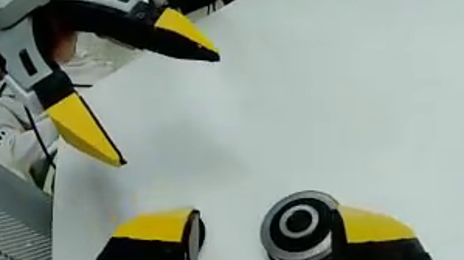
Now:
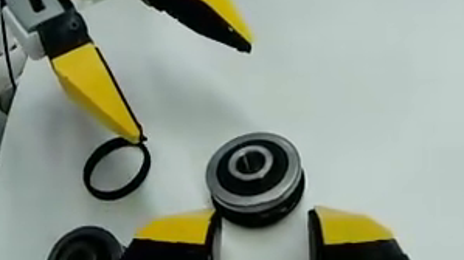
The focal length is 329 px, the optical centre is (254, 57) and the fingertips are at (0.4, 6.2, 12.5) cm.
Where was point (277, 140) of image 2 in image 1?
[318, 196]
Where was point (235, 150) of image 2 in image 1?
[283, 211]
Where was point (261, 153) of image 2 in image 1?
[307, 211]
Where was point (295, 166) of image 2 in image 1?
[333, 210]
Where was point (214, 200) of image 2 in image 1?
[271, 256]
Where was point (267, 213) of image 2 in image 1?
out of view
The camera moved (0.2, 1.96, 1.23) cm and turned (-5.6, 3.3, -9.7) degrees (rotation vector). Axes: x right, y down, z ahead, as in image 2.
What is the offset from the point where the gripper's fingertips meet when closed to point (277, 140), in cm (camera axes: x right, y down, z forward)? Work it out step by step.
Same point in image 1: (318, 196)
Lens distortion: too large to triangulate
Depth ≈ 14.6 cm
Right of the camera = (x - centre x) · depth / focal length = (277 - 254) · 14.6 / 329 = 1.0 cm
Down from the camera = (y - centre y) · depth / focal length = (140 - 57) · 14.6 / 329 = 3.7 cm
From the fingertips = (right, down, depth) - fingertips = (1.0, 3.7, 14.6) - (0.4, 6.2, 12.5) = (0.6, -2.5, 2.1) cm
Would closing now pinch that exact spot? no
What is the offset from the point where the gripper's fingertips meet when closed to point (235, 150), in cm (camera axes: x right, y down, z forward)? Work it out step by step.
Same point in image 1: (283, 211)
Lens distortion: too large to triangulate
Depth ≈ 14.7 cm
Right of the camera ≈ -0.9 cm
Down from the camera ≈ 4.3 cm
From the fingertips = (right, down, depth) - fingertips = (-0.9, 4.3, 14.7) - (0.4, 6.2, 12.5) = (-1.3, -1.9, 2.2) cm
Would closing now pinch that exact spot? no
